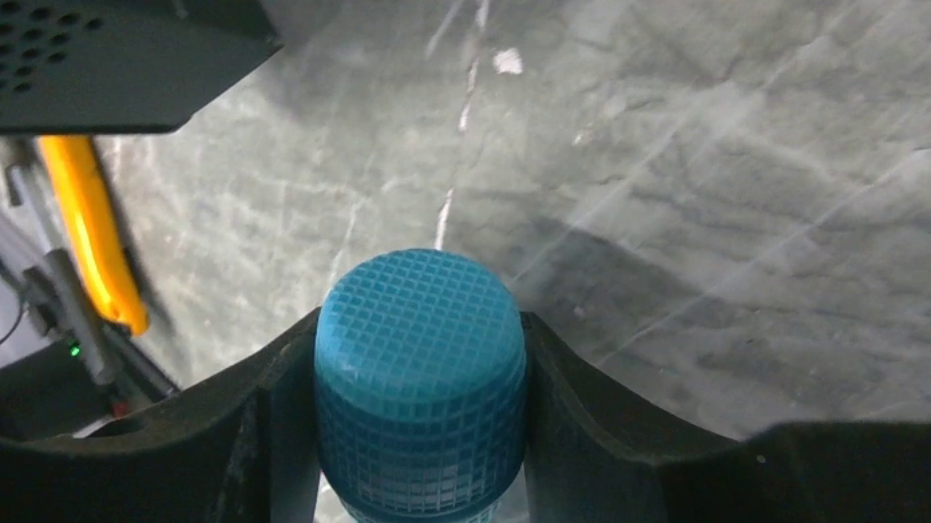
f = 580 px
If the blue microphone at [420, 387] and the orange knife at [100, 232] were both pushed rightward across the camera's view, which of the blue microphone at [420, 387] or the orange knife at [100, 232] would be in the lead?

the blue microphone

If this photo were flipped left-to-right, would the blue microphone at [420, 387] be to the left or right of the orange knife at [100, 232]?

left

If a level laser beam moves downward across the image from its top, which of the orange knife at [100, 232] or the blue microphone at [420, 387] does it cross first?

the orange knife

